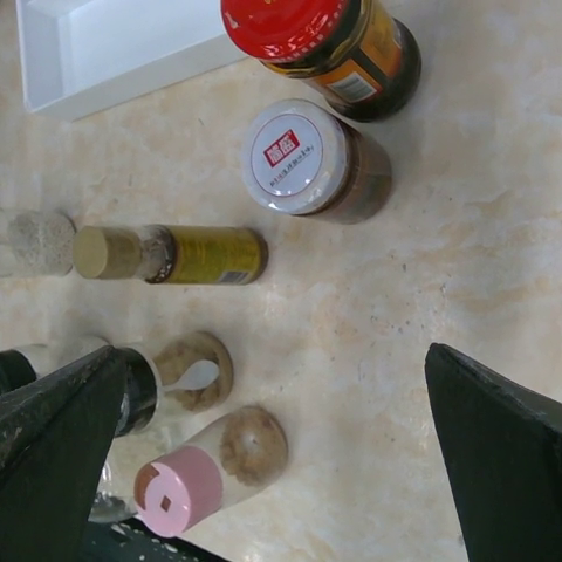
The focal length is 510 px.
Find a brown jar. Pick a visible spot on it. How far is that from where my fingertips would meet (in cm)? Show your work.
Where the fingertips would meet: pixel (274, 354), depth ≈ 14.9 cm
Brown jar: pixel (317, 166), depth ≈ 26.3 cm
Ahead = object depth − fingertip depth = 26.3 − 14.9 = 11.4 cm
Right of the fingertips ≈ 1.9 cm
Down from the fingertips ≈ -8.2 cm
Total distance = √(ahead² + right² + down²) = √(11.4² + 1.9² + (-8.2)²) = 14.2 cm
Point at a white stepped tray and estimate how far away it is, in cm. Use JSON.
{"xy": [107, 49], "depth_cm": 46.4}
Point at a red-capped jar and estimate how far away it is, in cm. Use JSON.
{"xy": [334, 43], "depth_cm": 23.5}
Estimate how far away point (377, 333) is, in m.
0.352
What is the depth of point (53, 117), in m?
0.481
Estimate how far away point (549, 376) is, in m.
0.301
